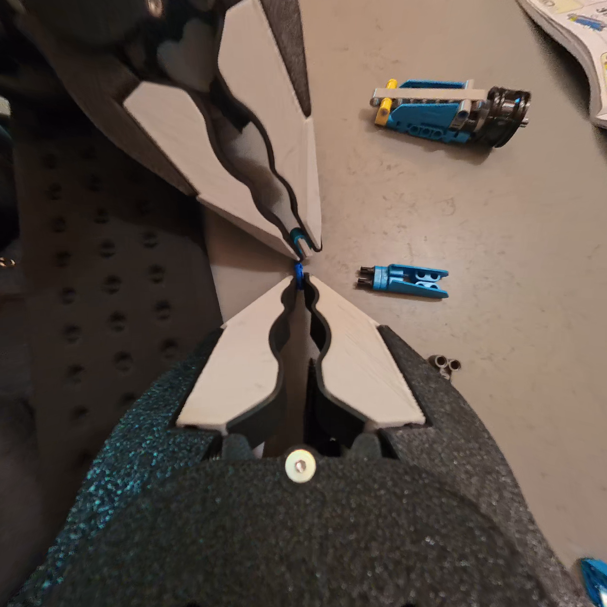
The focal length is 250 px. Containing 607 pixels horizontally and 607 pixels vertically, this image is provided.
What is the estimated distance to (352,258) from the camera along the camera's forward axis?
6.58 inches

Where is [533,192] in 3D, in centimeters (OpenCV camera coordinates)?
(16.0, -7.7, 17.6)

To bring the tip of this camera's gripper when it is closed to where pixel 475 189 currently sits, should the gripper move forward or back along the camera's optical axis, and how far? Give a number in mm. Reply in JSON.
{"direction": "forward", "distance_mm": 25}

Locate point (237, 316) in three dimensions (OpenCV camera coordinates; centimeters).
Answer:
(-2.6, 0.5, 10.0)

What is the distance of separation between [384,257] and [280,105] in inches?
4.01

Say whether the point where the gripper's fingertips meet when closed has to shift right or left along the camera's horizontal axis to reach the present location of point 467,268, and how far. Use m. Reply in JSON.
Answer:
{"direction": "right", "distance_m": 0.108}

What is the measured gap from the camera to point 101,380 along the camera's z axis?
0.132 metres

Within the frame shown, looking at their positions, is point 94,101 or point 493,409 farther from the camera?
point 493,409

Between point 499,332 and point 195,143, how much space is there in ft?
0.643

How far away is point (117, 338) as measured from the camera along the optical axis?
13.6cm

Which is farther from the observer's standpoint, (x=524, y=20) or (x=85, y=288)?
(x=524, y=20)

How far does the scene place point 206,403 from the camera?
0.068 metres

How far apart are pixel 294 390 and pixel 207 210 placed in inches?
5.14

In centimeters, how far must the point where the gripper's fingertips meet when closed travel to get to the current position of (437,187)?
11.7

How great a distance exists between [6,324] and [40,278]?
6.2 centimetres

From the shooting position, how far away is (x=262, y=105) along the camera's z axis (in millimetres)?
107

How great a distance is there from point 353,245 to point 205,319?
0.104m

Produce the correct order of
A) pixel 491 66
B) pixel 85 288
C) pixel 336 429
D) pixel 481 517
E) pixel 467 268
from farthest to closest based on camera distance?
pixel 491 66, pixel 467 268, pixel 85 288, pixel 336 429, pixel 481 517

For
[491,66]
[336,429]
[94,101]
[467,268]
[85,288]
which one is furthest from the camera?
[491,66]

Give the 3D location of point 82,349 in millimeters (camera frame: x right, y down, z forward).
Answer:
(-117, 24, 134)

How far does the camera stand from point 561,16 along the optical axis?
0.631 ft

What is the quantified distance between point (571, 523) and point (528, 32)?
342 millimetres

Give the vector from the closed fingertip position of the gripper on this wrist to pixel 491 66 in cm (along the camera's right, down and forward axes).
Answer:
(14.6, -16.7, 4.4)

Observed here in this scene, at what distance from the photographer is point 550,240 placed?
0.557 feet

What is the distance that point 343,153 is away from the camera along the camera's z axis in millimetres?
182

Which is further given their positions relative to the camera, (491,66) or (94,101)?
(491,66)

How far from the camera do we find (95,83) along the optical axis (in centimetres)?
9.7
